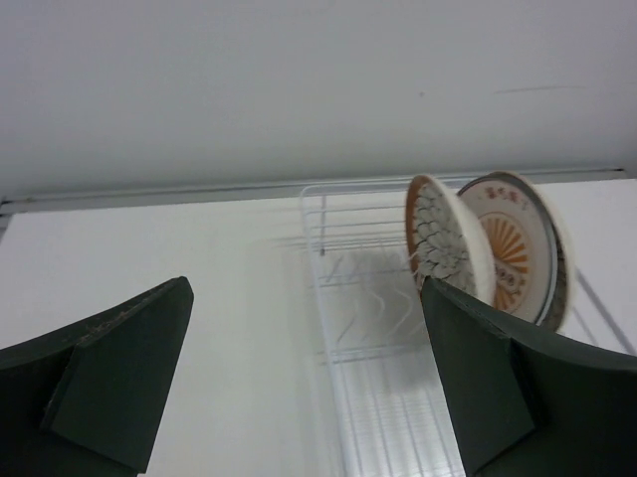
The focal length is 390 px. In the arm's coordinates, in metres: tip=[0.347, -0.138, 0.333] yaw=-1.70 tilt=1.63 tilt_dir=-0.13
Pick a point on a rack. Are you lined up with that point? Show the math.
Rack: at (394, 422)
Where the gripper would land, going straight down: below the picture
Error right in the picture ≈ 0.117 m
Error up in the picture ≈ 0.057 m
Picture right, in the arm's axes = (cos(yaw), sin(yaw)) = (cos(-1.70), sin(-1.70)) = (-0.129, -0.992)
Picture up, in the arm's axes = (-sin(yaw), cos(yaw)) = (0.992, -0.129)
Move = error right * picture right + error up * picture up = 0.117 * (-0.129, -0.992) + 0.057 * (0.992, -0.129) = (0.041, -0.123) m
New position = tip + move = (0.347, -0.138) + (0.041, -0.123) = (0.388, -0.261) m
Distance to move = sqrt(0.041^2 + (-0.123)^2) = 0.130 m
Lined up (within 0.02 m)? 0.130 >= 0.02, so no
